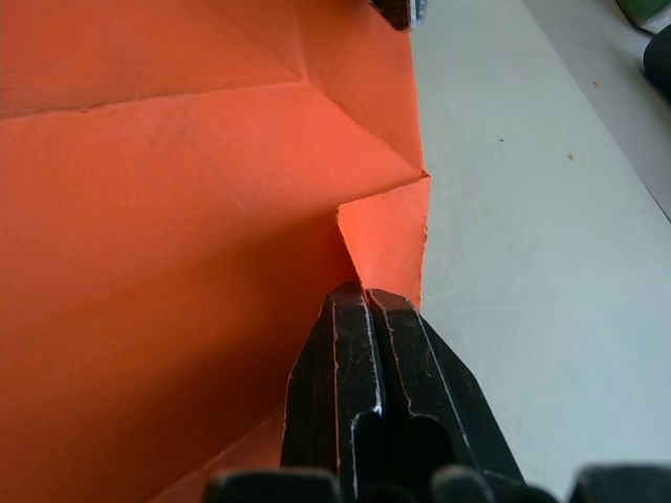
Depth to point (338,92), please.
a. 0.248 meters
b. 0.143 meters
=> b.
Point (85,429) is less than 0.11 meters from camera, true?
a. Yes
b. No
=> a.
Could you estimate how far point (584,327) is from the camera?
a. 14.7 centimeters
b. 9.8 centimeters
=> a.
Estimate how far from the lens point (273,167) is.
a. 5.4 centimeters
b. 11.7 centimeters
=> b.
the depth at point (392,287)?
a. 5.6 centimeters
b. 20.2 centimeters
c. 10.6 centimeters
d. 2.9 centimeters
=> c.
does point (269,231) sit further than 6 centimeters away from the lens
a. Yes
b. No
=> a.
